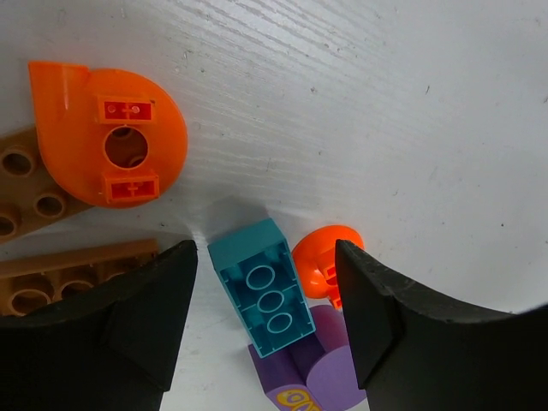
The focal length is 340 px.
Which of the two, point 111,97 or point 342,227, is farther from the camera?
point 342,227

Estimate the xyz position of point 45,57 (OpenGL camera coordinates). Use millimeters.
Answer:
(-72, 47, -103)

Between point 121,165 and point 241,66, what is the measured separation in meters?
0.056

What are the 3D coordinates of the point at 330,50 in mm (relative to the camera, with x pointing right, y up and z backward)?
(22, 63, -133)

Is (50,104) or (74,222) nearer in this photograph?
(50,104)

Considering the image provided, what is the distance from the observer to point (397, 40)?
14.0cm

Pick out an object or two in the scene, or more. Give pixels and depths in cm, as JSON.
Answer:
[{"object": "teal brick", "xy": [261, 287], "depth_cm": 14.8}, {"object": "table", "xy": [360, 103], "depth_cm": 14.8}]

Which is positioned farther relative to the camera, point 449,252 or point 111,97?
point 449,252

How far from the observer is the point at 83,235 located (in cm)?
13.2

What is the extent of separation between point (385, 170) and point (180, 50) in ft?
0.362

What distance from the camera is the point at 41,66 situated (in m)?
0.096

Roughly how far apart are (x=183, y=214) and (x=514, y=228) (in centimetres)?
22.7

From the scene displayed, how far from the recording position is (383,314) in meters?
0.081

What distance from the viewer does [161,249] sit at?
14.7cm

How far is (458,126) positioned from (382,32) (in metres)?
0.070

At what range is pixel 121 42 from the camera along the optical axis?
4.25 inches

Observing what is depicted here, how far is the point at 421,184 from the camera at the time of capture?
184mm

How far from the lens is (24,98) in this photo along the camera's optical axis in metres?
0.106
